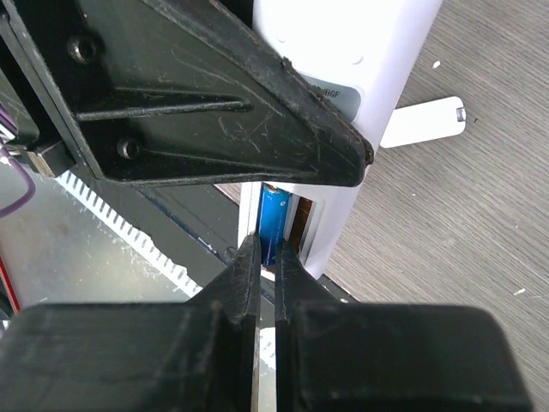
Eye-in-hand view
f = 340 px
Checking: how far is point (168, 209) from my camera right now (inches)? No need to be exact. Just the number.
14
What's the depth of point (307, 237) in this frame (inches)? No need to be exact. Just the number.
5
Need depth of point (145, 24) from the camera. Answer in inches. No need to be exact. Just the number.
3
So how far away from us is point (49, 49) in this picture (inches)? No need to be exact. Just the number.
3
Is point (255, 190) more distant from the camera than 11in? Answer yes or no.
No
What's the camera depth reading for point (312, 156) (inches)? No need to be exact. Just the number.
4
